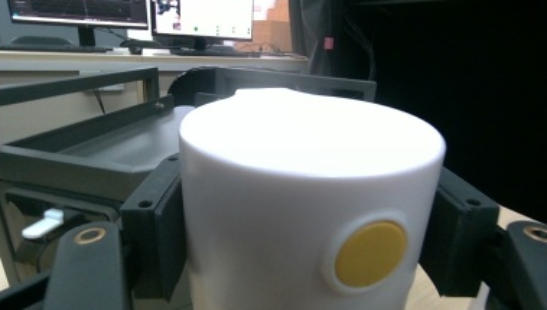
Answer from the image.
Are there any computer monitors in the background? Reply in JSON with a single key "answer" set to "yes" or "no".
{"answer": "yes"}
Of pixel (435, 144) and pixel (205, 48), which one is farther from the camera? Return JSON.
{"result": "pixel (205, 48)"}
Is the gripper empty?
No, there is an object between its jaws.
Straight-line distance, the canister at (305, 186) to pixel (492, 84) (cm)? Return JSON.
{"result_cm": 145.9}
Give the depth of the canister at (305, 186) relative to the camera. (in cm) Return JSON.
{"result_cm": 5.5}
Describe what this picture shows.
A black gripper holds a white cylindrical object with a round yellow spot on its side, with a dark metal tray or cart and a desk with computer monitors behind it.
Given pixel (442, 33) and pixel (266, 304), return the one farther from the camera. Return JSON.
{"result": "pixel (442, 33)"}
